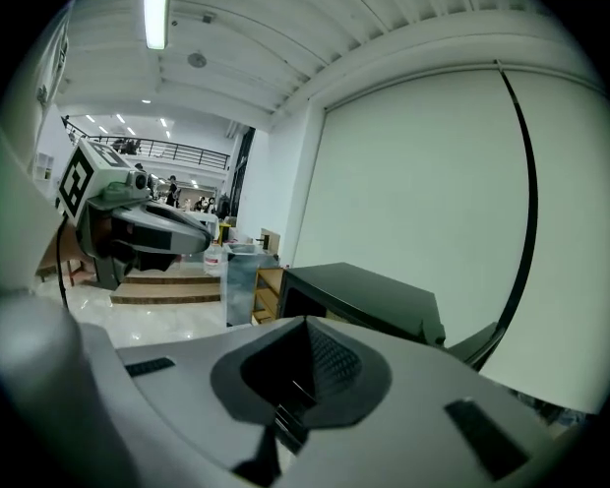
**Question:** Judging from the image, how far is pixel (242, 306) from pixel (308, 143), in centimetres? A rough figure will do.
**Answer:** 189 centimetres

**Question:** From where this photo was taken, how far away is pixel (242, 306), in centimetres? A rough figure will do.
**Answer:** 145 centimetres

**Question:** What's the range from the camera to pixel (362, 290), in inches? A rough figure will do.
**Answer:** 15 inches

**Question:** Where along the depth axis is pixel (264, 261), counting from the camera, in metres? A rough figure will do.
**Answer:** 1.49 metres

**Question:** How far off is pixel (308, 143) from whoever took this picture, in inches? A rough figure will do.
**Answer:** 56 inches

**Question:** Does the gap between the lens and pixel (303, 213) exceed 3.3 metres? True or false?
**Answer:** False

